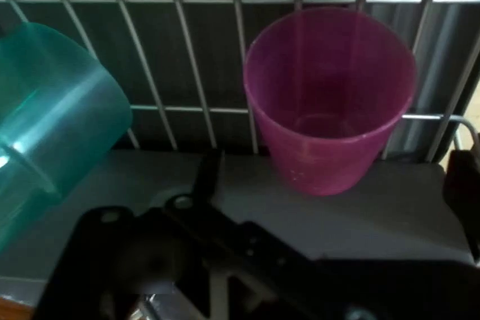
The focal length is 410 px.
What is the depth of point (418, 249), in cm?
23.7
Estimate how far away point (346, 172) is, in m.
0.201
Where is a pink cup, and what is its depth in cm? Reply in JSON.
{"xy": [331, 103], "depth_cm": 25.0}
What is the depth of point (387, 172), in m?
0.283
